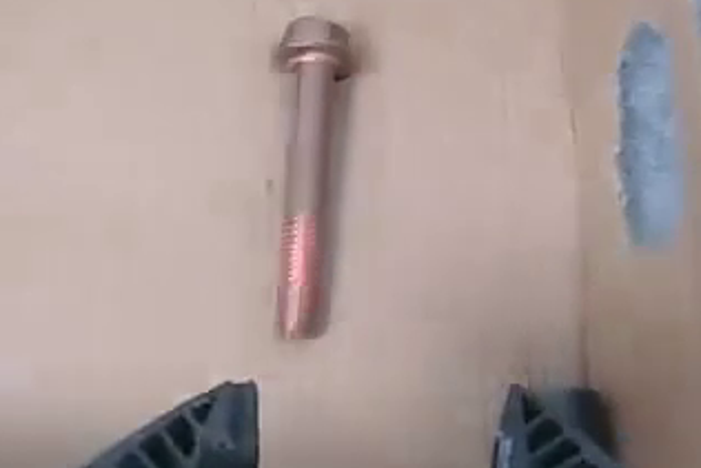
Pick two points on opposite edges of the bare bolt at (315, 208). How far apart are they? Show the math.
Real size ≈ 7.2 cm
Endpoints: (315, 18), (315, 333)
Size in the image = 333 − 18 = 315 px
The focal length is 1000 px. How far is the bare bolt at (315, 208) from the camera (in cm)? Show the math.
Depth = focal length × real size / size in the image = 1000 × 7.2 / 315 = 22.9 cm
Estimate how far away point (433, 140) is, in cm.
23.5
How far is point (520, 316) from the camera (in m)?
0.223
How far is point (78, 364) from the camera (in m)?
0.215
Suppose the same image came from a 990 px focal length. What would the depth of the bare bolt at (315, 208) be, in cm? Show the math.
Depth = focal length × real size / size in the image = 990 × 7.2 / 315 = 22.6 cm
